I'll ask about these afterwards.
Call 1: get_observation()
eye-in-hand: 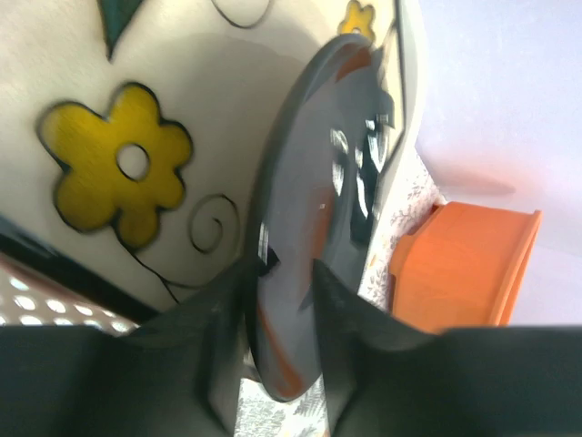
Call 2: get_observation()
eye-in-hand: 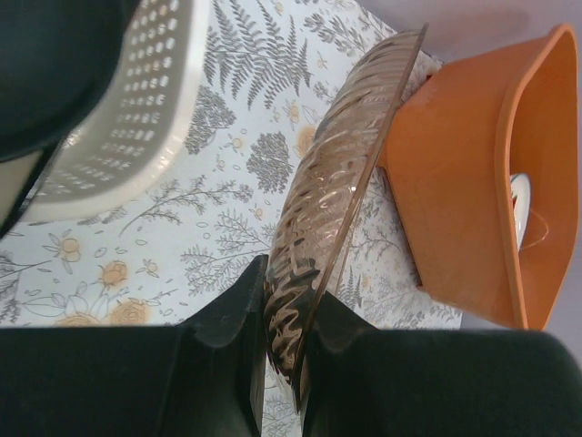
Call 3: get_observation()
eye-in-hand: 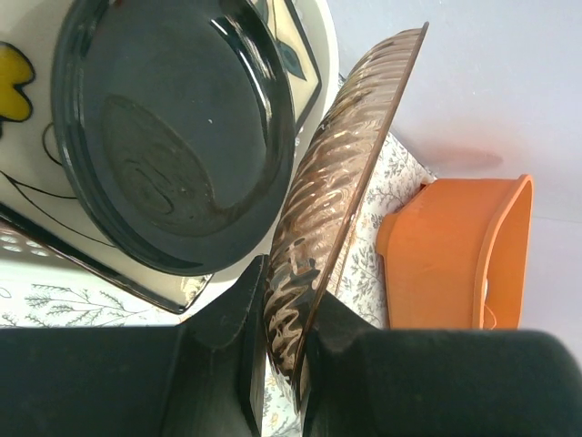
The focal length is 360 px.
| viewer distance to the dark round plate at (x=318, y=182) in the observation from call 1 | 151 millimetres |
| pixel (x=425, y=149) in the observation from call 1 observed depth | 546 millimetres |
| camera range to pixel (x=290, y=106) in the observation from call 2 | 372 millimetres |
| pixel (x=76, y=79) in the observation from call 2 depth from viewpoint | 145 millimetres |
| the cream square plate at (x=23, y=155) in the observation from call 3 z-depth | 143 millimetres |
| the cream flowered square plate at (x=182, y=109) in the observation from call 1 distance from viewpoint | 115 millimetres |
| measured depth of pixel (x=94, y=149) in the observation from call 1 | 94 millimetres |
